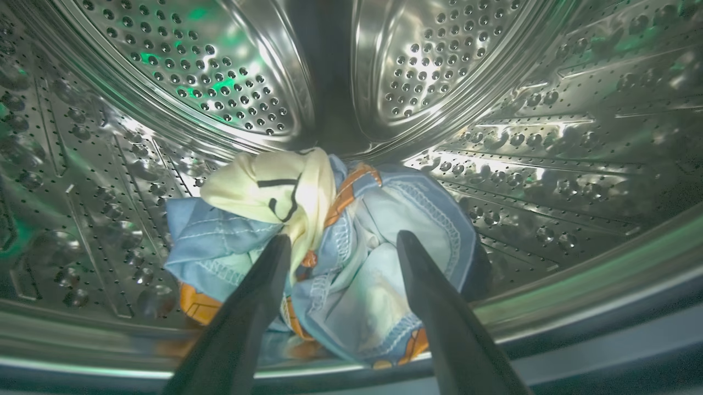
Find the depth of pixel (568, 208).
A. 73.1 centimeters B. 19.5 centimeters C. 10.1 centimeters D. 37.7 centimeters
B. 19.5 centimeters
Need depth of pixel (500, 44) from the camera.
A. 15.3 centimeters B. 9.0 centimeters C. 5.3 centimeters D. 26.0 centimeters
D. 26.0 centimeters
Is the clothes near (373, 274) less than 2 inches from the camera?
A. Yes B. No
B. No
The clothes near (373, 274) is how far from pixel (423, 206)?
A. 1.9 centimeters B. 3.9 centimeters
B. 3.9 centimeters
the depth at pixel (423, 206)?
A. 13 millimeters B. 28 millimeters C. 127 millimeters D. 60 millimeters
C. 127 millimeters
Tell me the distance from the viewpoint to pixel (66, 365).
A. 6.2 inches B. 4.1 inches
B. 4.1 inches
